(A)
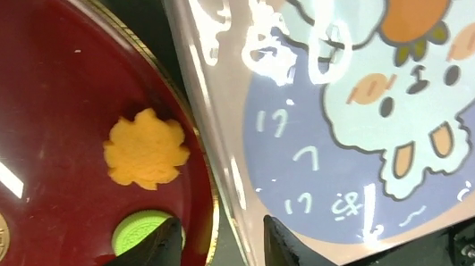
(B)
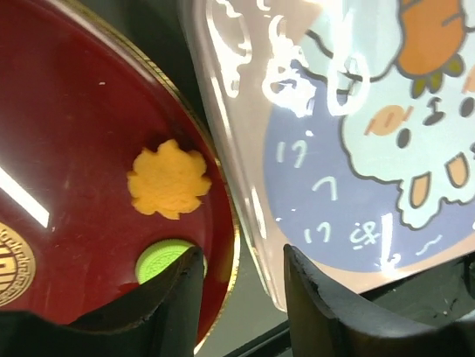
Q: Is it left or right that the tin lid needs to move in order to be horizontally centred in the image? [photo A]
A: left
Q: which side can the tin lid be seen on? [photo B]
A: right
